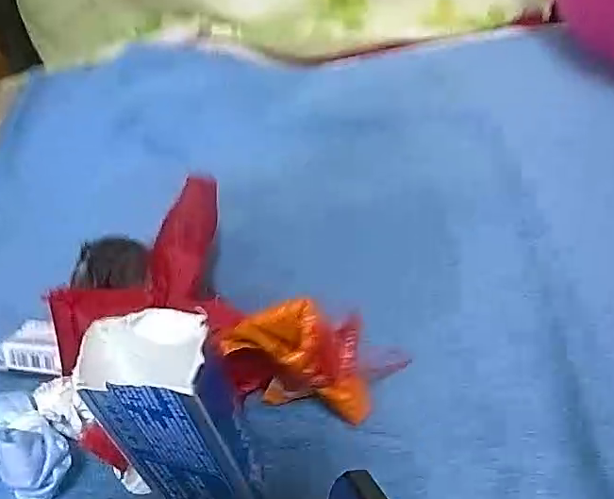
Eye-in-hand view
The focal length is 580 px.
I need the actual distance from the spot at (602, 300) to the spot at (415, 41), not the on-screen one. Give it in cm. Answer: 52.6 centimetres
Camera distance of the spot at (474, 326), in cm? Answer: 27.9 centimetres
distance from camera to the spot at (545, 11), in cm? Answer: 72.8 centimetres
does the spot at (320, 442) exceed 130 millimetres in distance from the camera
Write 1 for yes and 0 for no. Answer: 1
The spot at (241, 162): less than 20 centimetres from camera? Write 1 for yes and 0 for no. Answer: 0
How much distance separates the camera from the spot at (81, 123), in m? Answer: 0.589 metres
